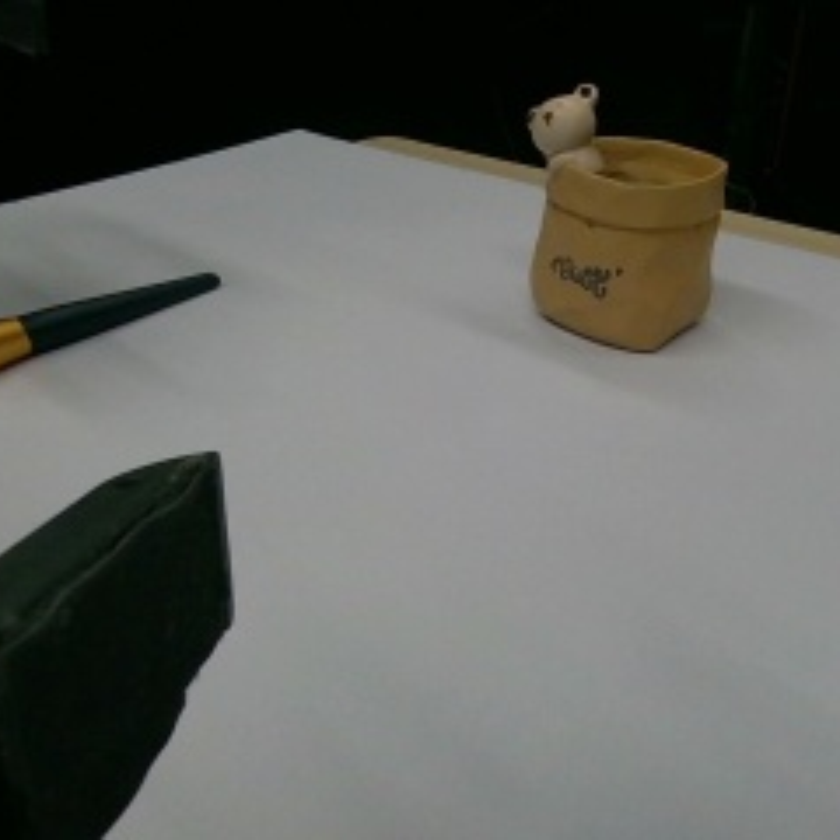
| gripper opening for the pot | 8 cm |
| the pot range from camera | 32 cm |
